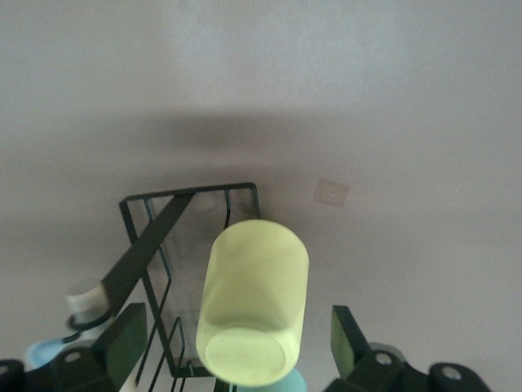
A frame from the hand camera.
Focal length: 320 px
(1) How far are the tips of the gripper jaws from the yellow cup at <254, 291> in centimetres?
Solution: 1.8 cm
